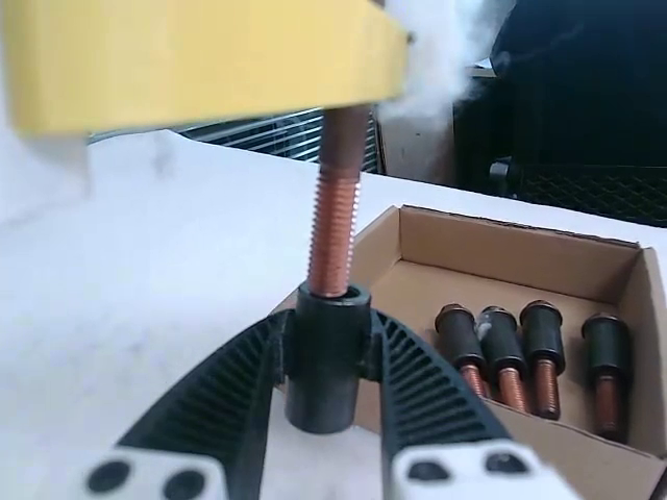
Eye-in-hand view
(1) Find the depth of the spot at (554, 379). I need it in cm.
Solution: 21.4 cm.
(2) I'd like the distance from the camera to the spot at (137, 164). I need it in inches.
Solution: 25.6 in.
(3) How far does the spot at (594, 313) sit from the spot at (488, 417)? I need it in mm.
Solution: 215 mm.
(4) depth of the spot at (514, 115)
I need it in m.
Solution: 0.706 m.
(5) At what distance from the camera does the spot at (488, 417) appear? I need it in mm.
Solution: 88 mm.
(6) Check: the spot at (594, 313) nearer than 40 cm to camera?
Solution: Yes.
